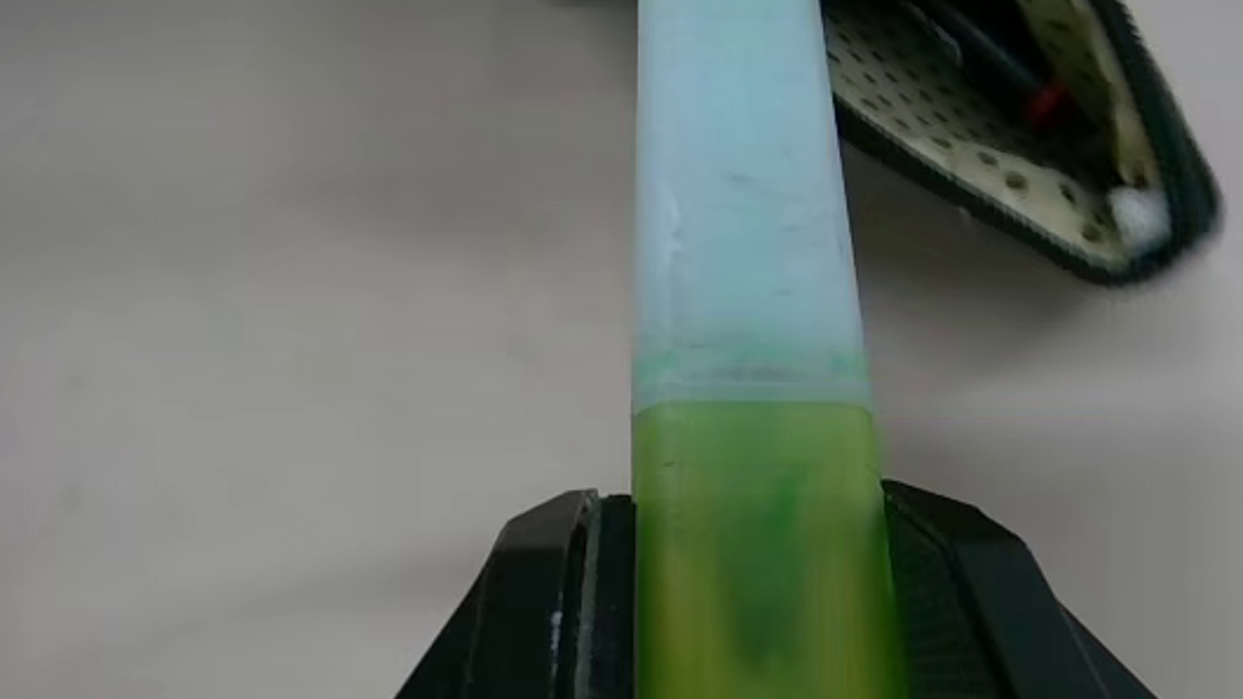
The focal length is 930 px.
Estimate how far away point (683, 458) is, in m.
0.089
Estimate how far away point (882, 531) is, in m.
0.088
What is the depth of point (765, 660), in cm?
8.1
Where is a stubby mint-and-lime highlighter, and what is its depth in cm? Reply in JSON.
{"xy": [768, 629], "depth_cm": 8.2}
